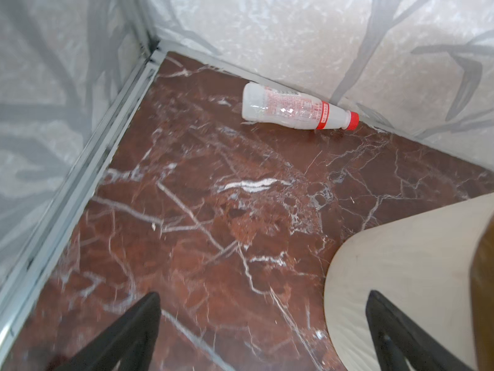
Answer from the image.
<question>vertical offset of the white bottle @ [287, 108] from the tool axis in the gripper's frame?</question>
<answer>0.039m up</answer>
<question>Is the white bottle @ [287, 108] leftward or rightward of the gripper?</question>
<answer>right</answer>
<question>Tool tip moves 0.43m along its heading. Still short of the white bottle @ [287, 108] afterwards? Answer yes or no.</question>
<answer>no</answer>
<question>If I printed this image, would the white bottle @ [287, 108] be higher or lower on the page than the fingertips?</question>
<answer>higher</answer>
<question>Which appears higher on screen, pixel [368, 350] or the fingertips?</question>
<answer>the fingertips</answer>
